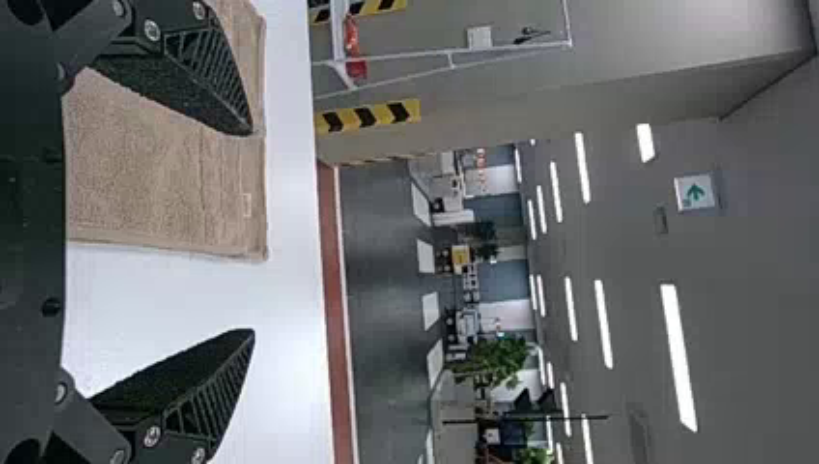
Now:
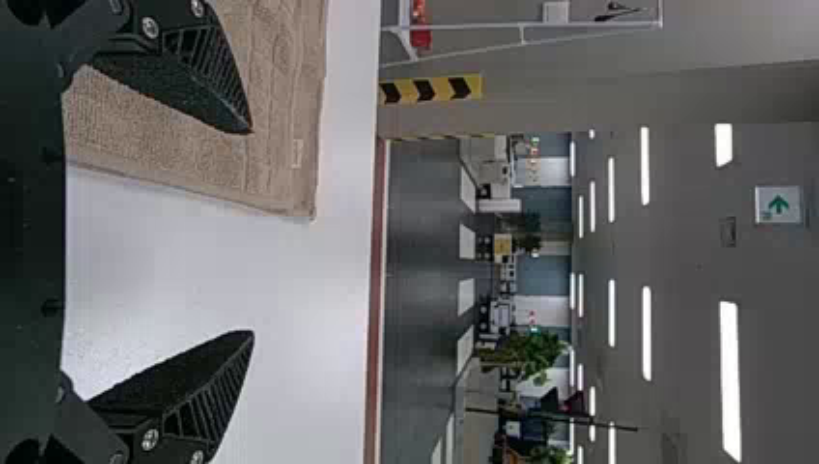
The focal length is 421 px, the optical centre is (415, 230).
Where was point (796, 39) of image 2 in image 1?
[683, 50]
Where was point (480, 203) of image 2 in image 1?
[434, 218]
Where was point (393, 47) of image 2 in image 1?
[330, 79]
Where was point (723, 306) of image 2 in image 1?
[663, 289]
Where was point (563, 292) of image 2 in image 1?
[524, 295]
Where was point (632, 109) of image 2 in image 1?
[558, 118]
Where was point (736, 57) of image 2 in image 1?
[638, 67]
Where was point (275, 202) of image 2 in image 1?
[232, 248]
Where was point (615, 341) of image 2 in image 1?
[577, 335]
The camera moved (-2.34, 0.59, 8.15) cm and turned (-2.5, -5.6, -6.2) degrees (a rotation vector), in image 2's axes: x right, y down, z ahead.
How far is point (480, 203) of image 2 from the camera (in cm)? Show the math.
In image 1: (434, 218)
Lens distortion: small
Corrected for the turn = (434, 218) rotated by (2.5, 5.6, 6.2) degrees = (478, 204)
Parallax in x = 478 - 480 = -2 px, too small to triangulate
Depth: about 923.1 cm
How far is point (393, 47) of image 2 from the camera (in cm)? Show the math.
In image 1: (330, 79)
Lens distortion: small
Corrected for the turn = (330, 79) rotated by (2.5, 5.6, 6.2) degrees = (389, 54)
Parallax in y = 54 - 47 = 7 px, too small to triangulate
Depth: about 221.2 cm
